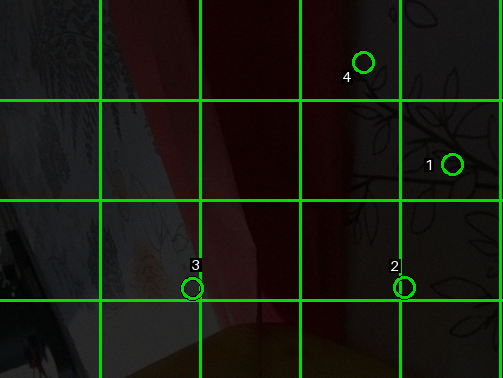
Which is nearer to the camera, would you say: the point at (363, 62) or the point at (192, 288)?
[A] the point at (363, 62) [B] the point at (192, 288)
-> [A]
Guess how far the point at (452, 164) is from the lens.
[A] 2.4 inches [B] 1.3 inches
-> [A]
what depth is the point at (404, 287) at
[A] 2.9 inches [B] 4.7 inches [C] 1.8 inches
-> [A]
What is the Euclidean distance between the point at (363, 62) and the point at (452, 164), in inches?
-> 0.7 inches
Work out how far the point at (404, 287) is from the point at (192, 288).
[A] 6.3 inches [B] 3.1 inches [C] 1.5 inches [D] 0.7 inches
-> [B]
